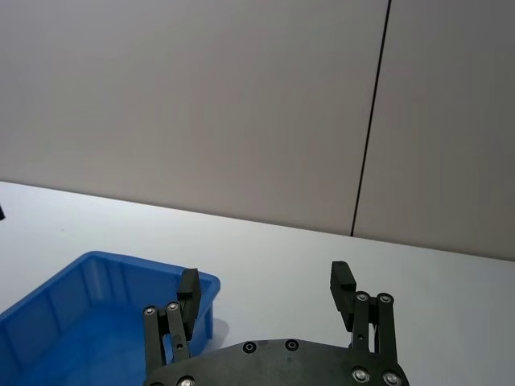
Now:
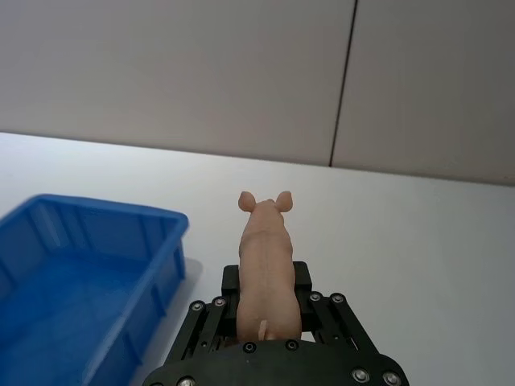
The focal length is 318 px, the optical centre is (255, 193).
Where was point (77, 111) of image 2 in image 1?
[125, 175]
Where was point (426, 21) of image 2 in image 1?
[436, 112]
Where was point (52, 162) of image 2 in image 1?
[99, 220]
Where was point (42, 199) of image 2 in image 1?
[93, 256]
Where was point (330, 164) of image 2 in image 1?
[351, 233]
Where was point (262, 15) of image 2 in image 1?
[292, 103]
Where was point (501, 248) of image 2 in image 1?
out of view
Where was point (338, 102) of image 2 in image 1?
[359, 177]
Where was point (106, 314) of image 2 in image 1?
[139, 368]
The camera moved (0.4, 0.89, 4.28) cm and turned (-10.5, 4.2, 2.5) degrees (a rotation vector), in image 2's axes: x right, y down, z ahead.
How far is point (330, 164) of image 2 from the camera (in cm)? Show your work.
Match in image 1: (351, 233)
Lens distortion: small
Corrected for the turn = (351, 233) rotated by (10.5, -4.2, -2.5) degrees = (326, 171)
Shift in y = 171 - 164 = 7 px, too small to triangulate
Estimated depth ≈ 54.7 cm
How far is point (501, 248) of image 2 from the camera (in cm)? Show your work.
Match in image 1: out of view, so can't triangulate
Estimated depth ≈ 38.0 cm
